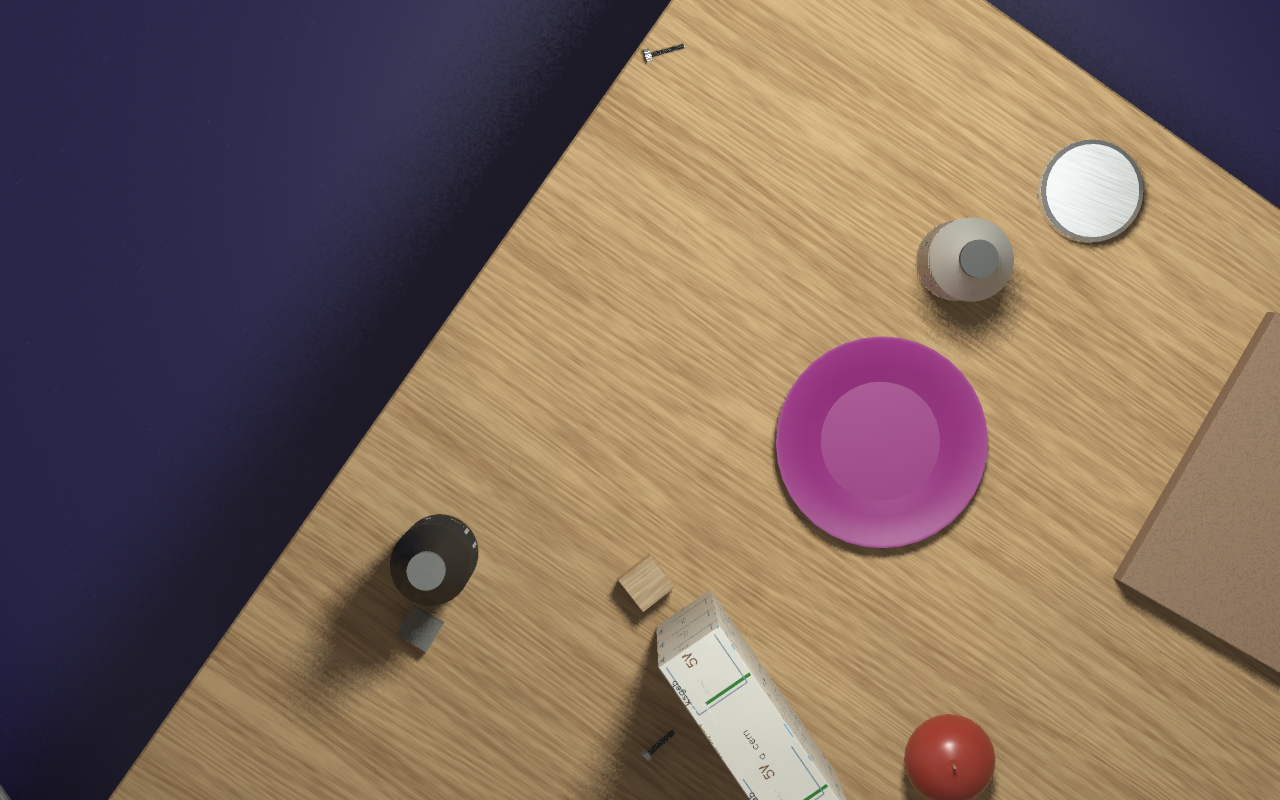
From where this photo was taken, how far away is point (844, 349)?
9.0 ft
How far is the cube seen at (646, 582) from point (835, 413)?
0.7 ft
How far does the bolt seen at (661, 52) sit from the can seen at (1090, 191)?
1.2 ft
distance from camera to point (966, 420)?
9.0 ft
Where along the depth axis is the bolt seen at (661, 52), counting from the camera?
9.0 ft
